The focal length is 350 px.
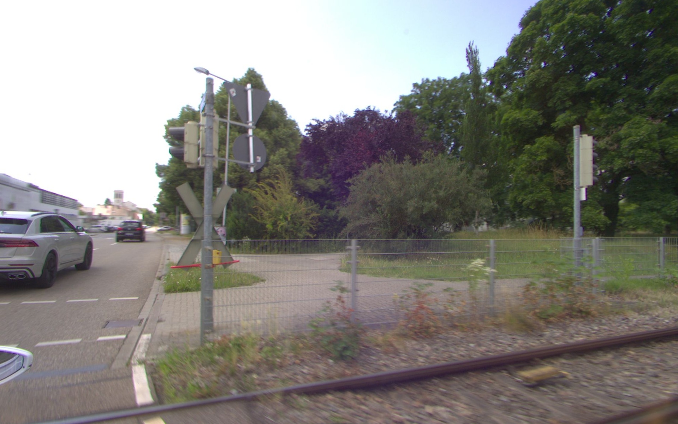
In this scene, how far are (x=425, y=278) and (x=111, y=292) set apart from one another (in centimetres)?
778

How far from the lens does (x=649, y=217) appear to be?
55.0 feet

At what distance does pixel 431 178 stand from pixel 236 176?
2028cm

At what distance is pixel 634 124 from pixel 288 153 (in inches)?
1016

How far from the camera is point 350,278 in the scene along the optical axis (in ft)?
32.0

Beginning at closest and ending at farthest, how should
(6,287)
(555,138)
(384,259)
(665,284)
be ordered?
(6,287) → (665,284) → (384,259) → (555,138)

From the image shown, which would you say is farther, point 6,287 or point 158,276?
point 158,276

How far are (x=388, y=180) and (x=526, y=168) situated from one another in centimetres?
1122

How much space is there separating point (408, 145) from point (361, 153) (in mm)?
3125

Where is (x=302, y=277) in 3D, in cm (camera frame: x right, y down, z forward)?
(-104, 162, 981)

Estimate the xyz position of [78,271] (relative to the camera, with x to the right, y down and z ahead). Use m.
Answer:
(-7.65, 1.49, 10.19)

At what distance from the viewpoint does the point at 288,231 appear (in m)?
17.7

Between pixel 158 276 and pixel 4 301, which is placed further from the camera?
pixel 158 276

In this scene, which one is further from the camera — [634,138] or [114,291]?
[634,138]

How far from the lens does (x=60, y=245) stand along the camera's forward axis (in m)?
8.58

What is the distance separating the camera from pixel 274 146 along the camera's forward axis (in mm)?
33615

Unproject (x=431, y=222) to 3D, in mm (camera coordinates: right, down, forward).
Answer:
(3384, 149, 12782)

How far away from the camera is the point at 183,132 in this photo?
4.75 meters

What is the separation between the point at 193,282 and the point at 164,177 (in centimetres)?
2715

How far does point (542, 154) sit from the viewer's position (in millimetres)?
19511

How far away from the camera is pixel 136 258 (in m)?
13.8

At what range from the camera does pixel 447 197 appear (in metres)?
12.9

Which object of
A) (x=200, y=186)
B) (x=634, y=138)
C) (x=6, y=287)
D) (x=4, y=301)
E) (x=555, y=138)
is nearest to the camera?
(x=4, y=301)
